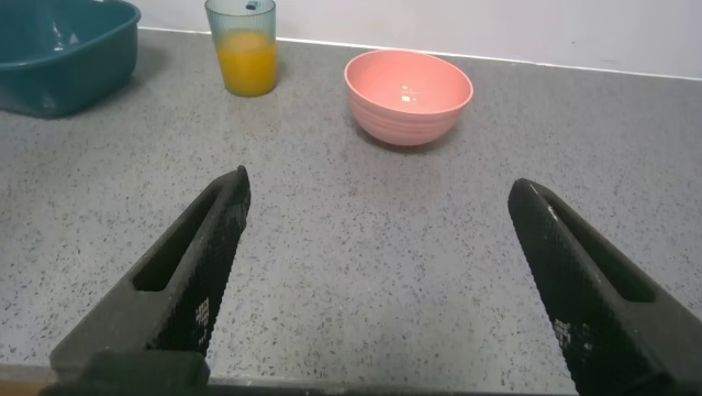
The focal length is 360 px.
| viewer distance to the surface at 458,316 (centimeters) | 28 |
| the surface at 264,178 range from camera (centimeters) | 38 |
| measured depth of the surface at 624,177 (centimeters) | 42 |
| distant one of the surface at 20,217, the surface at 407,332 | surface at 20,217 |
